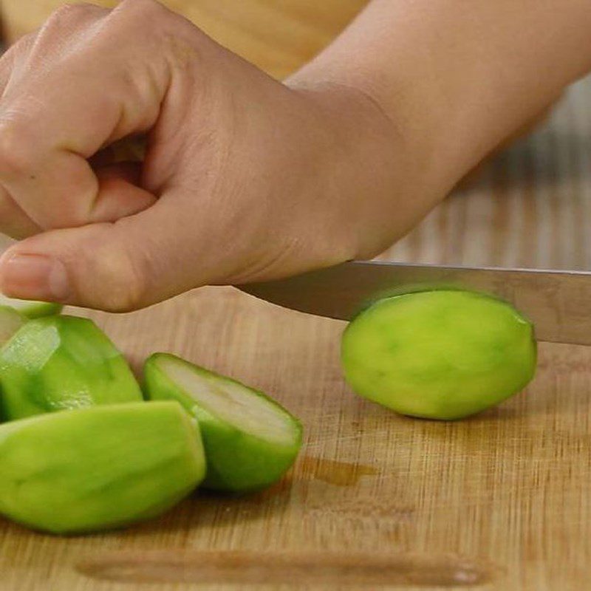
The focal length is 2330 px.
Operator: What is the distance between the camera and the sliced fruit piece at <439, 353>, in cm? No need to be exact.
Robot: 72 cm
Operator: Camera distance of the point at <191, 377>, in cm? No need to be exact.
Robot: 70 cm
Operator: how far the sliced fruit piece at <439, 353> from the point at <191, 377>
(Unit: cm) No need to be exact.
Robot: 8 cm
